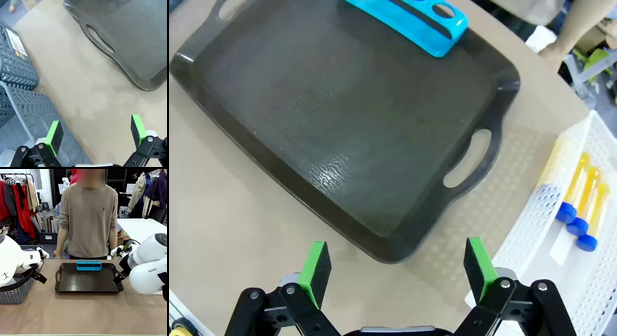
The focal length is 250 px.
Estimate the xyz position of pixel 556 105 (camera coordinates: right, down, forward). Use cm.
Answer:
(24.7, -10.1, 32.0)

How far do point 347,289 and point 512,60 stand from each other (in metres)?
0.369

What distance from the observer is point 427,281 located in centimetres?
25.5

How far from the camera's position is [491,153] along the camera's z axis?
0.248m

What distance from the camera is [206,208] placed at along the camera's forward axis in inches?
9.03

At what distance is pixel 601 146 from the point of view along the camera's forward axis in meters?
0.264

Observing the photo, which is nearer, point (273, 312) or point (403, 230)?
point (273, 312)

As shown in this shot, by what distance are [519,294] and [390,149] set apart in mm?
200

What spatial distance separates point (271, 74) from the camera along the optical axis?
0.846ft

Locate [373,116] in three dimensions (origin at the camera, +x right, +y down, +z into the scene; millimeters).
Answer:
(-21, -60, 269)

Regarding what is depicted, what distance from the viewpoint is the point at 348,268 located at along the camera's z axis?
246 mm

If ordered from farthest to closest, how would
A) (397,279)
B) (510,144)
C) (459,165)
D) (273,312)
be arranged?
(510,144), (459,165), (397,279), (273,312)

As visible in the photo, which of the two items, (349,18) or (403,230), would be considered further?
(349,18)

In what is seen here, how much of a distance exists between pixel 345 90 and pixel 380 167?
0.095 metres

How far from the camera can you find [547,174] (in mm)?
279

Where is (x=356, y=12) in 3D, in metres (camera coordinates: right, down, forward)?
(-0.049, -0.209, 0.286)

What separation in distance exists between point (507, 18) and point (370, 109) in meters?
0.359

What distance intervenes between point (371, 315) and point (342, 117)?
21.3cm

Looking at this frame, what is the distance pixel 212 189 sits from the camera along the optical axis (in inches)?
9.19

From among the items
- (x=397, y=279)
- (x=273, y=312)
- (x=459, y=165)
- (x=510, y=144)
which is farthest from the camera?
(x=510, y=144)

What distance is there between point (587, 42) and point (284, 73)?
2.026m

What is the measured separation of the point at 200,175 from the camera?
0.764 feet

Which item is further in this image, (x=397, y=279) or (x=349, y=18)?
(x=349, y=18)
